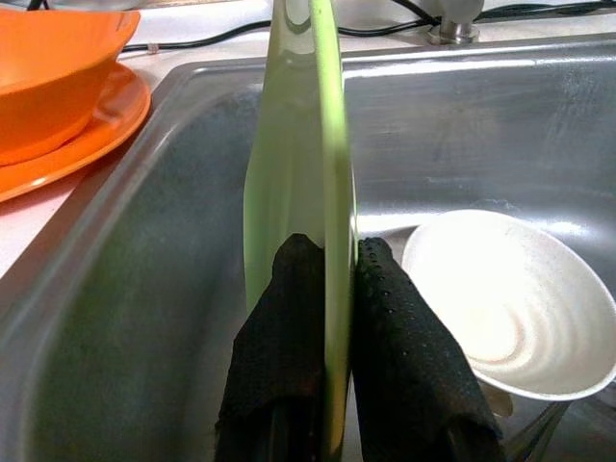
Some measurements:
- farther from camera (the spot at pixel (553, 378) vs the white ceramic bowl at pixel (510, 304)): The white ceramic bowl at pixel (510, 304)
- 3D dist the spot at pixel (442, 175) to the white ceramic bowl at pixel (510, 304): 13.6 centimetres
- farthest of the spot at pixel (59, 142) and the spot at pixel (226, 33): The spot at pixel (226, 33)
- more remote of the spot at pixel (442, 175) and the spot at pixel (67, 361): The spot at pixel (442, 175)
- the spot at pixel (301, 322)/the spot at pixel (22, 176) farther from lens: The spot at pixel (22, 176)
